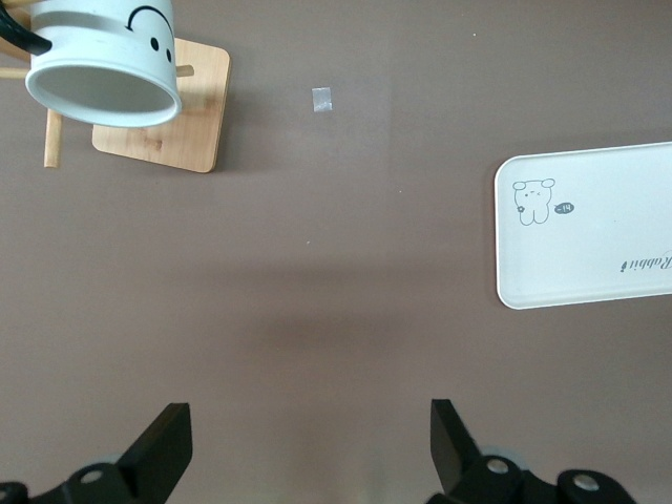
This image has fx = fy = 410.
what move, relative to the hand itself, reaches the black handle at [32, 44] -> 167 mm to the left, 178 mm up, 85 mm forward
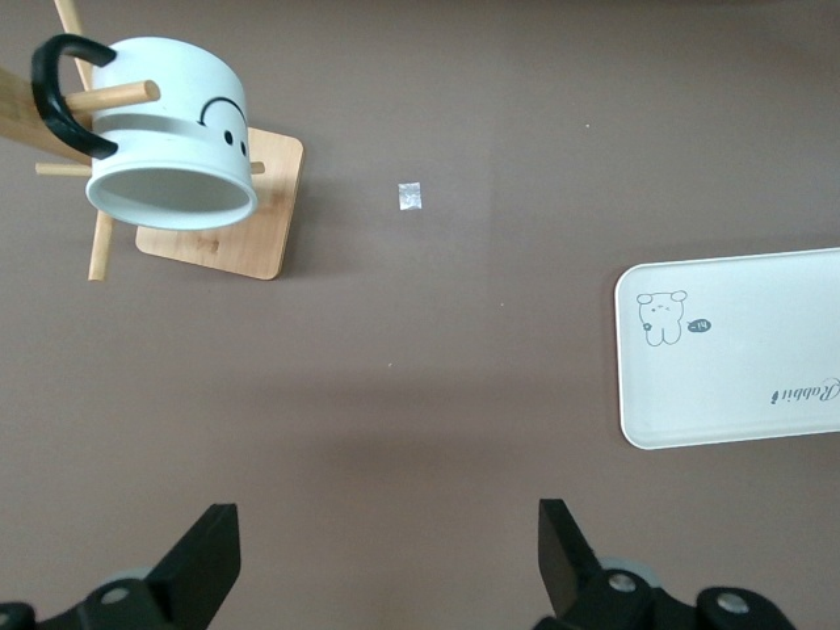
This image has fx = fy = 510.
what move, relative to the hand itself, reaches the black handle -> 172 mm to the left, 158 mm up, 98 mm forward
